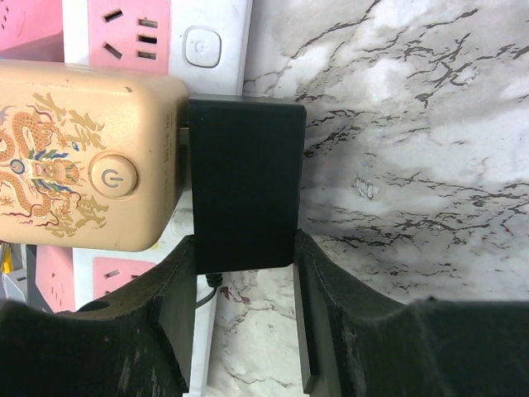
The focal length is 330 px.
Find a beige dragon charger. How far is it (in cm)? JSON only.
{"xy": [88, 144], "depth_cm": 9.2}
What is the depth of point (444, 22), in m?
0.115
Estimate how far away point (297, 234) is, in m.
0.143
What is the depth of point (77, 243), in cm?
10.2
